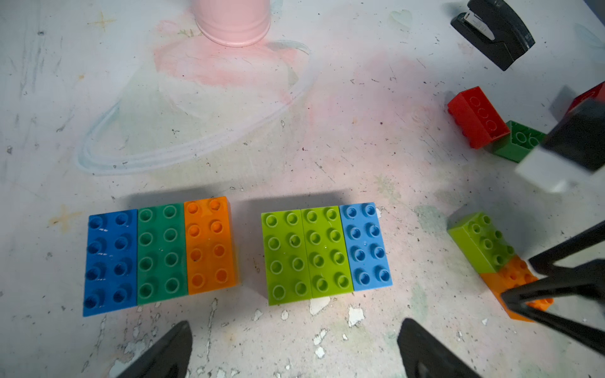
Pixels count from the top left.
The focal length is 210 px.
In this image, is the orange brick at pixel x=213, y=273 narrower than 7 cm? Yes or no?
Yes.
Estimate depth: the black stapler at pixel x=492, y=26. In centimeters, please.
28.1 cm.
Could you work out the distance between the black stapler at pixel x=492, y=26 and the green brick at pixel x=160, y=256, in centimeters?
45.6 cm.
